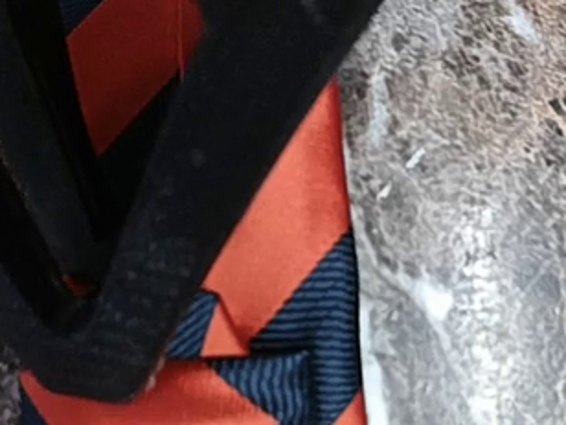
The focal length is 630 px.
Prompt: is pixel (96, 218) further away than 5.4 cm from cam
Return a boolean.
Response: true

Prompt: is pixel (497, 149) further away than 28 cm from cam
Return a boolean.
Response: false

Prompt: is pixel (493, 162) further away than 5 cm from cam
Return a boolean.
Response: true

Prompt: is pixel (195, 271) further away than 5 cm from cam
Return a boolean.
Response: true

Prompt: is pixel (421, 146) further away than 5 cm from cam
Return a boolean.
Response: true

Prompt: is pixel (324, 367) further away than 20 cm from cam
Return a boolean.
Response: false

